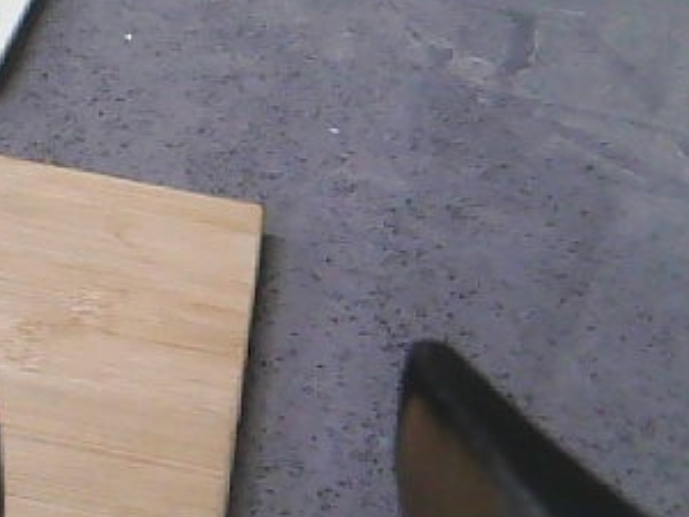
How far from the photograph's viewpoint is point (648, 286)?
0.47 metres

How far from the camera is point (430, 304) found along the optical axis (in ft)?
1.42

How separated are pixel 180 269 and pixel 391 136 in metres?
0.17

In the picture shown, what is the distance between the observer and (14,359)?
343mm

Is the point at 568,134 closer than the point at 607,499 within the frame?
No

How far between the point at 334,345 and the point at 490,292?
75mm

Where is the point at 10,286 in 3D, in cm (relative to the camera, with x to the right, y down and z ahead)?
(-11.0, 1.0, 36.7)

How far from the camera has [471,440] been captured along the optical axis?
96 millimetres

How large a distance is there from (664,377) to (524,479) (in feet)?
1.16

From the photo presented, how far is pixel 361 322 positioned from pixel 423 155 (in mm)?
125

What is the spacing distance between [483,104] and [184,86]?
148 millimetres

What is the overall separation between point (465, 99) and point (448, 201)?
93 mm

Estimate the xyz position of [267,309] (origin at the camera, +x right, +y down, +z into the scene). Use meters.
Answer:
(-0.028, 0.018, 0.411)

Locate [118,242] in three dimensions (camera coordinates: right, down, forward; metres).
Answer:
(-0.079, -0.005, 0.395)

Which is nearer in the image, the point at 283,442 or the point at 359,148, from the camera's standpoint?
the point at 283,442

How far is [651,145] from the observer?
56.2cm

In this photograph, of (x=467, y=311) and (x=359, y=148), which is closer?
(x=467, y=311)

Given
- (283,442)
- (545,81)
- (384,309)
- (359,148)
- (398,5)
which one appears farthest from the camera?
(398,5)

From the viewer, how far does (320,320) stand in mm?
413

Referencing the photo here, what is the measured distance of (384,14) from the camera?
624mm

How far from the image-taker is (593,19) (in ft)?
2.19

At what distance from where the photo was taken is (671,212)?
1.703ft

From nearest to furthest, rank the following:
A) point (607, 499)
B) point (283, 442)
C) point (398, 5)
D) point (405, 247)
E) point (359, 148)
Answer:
point (607, 499)
point (283, 442)
point (405, 247)
point (359, 148)
point (398, 5)
